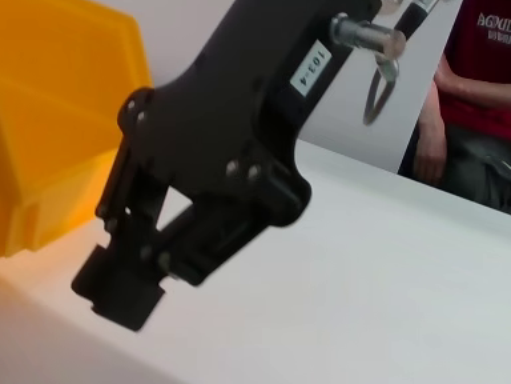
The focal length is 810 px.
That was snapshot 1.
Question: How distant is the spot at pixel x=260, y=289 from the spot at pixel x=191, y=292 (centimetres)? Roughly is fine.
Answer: 5 cm.

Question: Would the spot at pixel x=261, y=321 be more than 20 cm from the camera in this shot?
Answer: Yes.

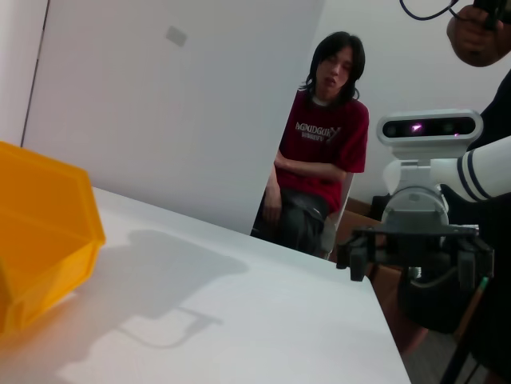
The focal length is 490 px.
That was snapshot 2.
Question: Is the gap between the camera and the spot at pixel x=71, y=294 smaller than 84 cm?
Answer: Yes.

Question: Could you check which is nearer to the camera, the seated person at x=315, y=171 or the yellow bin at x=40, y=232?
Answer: The yellow bin.

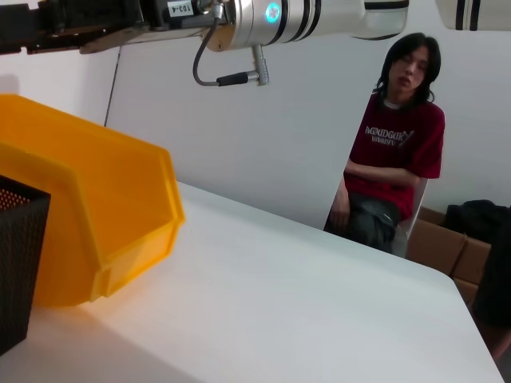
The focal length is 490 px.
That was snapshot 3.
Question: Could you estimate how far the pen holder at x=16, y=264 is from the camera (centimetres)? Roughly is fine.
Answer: 30 cm.

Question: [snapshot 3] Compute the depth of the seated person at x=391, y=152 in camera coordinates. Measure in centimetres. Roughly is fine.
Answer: 218 cm.

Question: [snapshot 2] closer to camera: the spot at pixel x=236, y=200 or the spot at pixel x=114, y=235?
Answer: The spot at pixel x=114, y=235.

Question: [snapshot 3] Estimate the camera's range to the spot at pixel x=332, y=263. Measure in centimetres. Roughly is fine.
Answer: 64 cm.

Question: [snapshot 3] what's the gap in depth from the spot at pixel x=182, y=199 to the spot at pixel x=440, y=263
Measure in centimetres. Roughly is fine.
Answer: 186 cm.

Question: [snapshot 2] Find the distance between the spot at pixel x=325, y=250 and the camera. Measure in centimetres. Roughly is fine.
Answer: 191 cm.

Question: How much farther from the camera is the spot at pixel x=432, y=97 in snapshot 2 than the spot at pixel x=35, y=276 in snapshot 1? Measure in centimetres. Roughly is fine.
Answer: 246 cm.

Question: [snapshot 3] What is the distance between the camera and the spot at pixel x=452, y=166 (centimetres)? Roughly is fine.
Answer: 286 cm.

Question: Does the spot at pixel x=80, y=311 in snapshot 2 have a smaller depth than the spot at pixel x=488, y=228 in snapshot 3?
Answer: Yes.

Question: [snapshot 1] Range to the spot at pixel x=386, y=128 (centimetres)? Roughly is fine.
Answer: 79 cm.

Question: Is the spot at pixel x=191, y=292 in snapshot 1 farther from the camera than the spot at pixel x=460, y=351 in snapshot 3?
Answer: No.

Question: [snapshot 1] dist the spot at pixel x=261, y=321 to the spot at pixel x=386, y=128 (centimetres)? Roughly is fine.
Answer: 40 cm.

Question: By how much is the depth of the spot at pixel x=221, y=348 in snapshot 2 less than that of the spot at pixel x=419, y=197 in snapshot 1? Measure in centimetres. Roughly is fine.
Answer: 25 cm.

